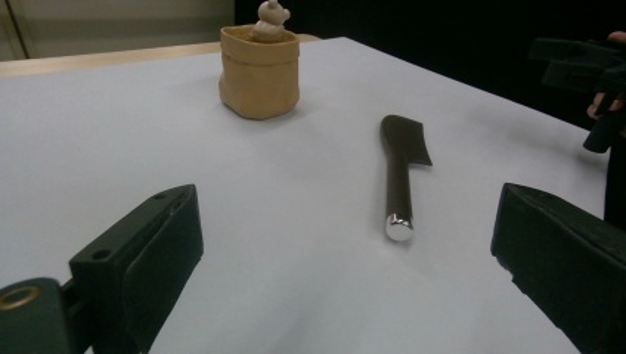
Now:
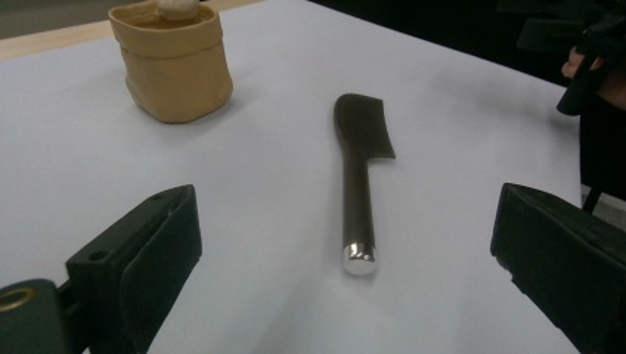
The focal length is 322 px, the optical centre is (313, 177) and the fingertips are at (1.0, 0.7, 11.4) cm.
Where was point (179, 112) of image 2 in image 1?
[257, 110]
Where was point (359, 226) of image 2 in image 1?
[400, 202]
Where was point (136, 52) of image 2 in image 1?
[236, 58]
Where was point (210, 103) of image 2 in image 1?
[280, 107]
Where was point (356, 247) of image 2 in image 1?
[397, 215]
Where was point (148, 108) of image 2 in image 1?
[233, 105]
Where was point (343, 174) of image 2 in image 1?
[386, 171]
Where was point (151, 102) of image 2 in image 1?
[237, 100]
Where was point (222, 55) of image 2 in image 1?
[296, 70]
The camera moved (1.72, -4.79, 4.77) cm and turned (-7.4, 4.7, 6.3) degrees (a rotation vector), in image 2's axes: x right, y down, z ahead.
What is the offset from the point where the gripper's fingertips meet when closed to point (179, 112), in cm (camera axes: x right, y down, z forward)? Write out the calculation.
In image 1: (257, 110)
Lens distortion: small
Without the rotation = (257, 110) rotated by (7.4, -4.7, -6.3) degrees = (217, 72)
Shift in y = 72 - 112 = -40 px
Pixels from centre = 72 - 177 = -105 px
Depth = (focal length × move down - pixels from centre × move ahead) / shift = (322 × (-4.79) - (-105) × 4.77) / (-40) = (-1542.38 - (-500.85)) / (-40) = -1041.53 / (-40) = 26.0 cm
Right of the camera = (x - centre x) × depth / focal length = (179 - 313) × 26.0 / 322 = -10.8 cm
Down from the camera = (y - centre y) × depth / focal length = (112 - 177) × 26.0 / 322 = -5.2 cm
From the fingertips = (right, down, depth) - fingertips = (-10.8, -5.2, 26.0) - (1.0, 0.7, 11.4) = (-11.8, -5.9, 14.6) cm
Would the fingertips close on that exact spot? no
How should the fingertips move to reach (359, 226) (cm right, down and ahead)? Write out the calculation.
In image 1: (400, 202)
Lens distortion: small
Without the rotation = (400, 202) rotated by (7.4, -4.7, -6.3) degrees = (372, 152)
Shift in y = 152 - 226 = -74 px
Pixels from centre = 152 - 177 = -25 px
Depth = (focal length × move down - pixels from centre × move ahead) / shift = (322 × (-4.79) - (-25) × 4.77) / (-74) = (-1542.38 - (-119.25)) / (-74) = -1423.13 / (-74) = 19.2 cm
Right of the camera = (x - centre x) × depth / focal length = (359 - 313) × 19.2 / 322 = 2.7 cm
Down from the camera = (y - centre y) × depth / focal length = (226 - 177) × 19.2 / 322 = 2.9 cm
From the fingertips = (right, down, depth) - fingertips = (2.7, 2.9, 19.2) - (1.0, 0.7, 11.4) = (1.7, 2.2, 7.8) cm
Would the fingertips close on that exact spot? no
